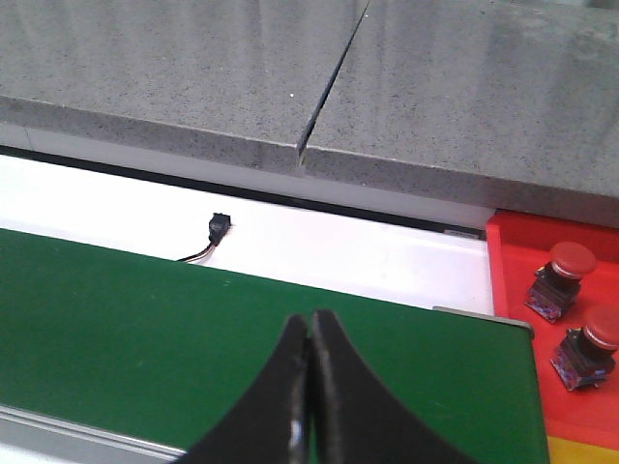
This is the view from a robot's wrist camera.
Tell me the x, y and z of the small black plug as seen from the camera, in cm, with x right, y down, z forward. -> (-9.7, 0.2, 53.5)
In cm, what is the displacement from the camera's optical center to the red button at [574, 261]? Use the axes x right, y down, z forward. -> (23.7, 3.6, 42.4)
